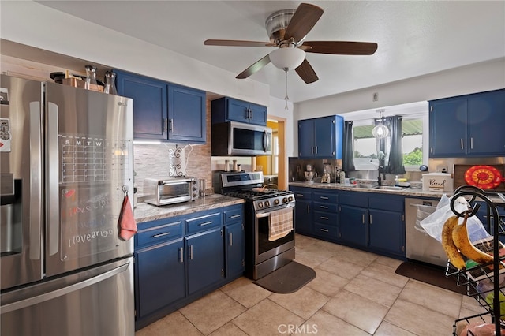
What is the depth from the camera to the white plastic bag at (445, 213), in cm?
88.9
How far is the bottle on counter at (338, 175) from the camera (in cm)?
452.0
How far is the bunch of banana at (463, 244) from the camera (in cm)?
77.7
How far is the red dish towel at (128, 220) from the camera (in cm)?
161.6
